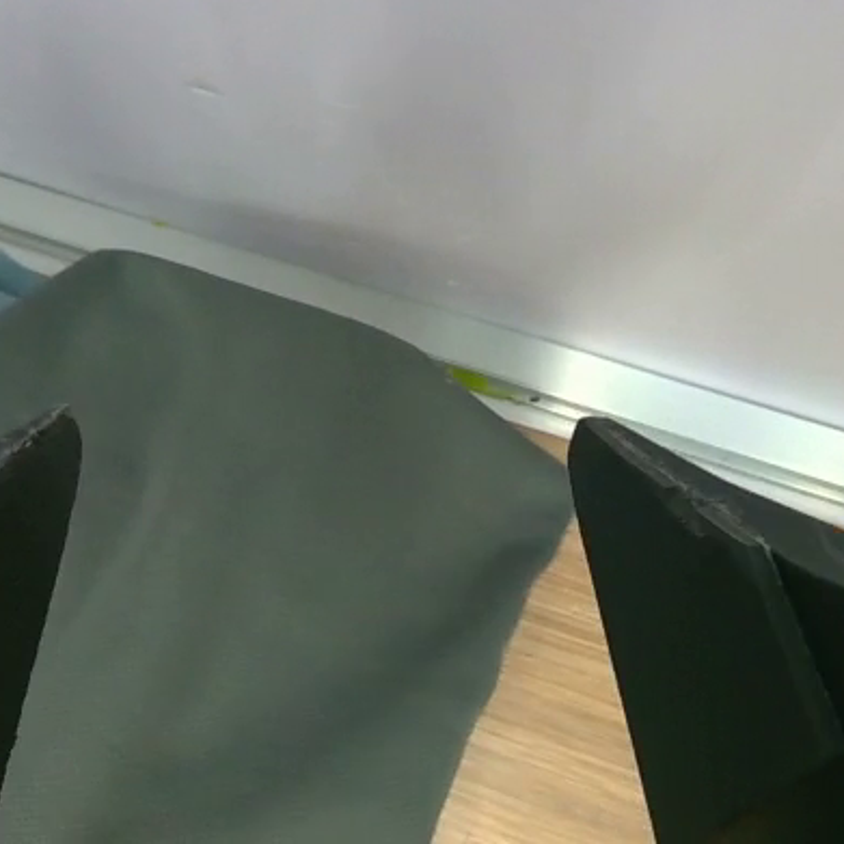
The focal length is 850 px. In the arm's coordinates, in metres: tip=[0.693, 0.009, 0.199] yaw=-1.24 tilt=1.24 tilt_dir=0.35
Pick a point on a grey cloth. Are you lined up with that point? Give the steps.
Grey cloth: pixel (314, 536)
Going straight down, the gripper lands at: (356, 519)
Gap right in the picture ≈ -0.012 m
Gap up in the picture ≈ -0.005 m
Picture right, in the arm's axes = (cos(yaw), sin(yaw)) = (cos(-1.24), sin(-1.24)) = (0.325, -0.946)
Picture up, in the arm's axes = (-sin(yaw), cos(yaw)) = (0.946, 0.325)
Move = gap right × picture right + gap up × picture up = -0.012 × (0.325, -0.946) + (-0.005) × (0.946, 0.325) = (-0.009, 0.010) m
Target = tip + move = (0.693, 0.009) + (-0.009, 0.010) = (0.684, 0.019) m
Distance to move = √((-0.009)² + 0.010²) = 0.013 m
Lined up (within 0.02 m)? 0.013 < 0.02, so yes
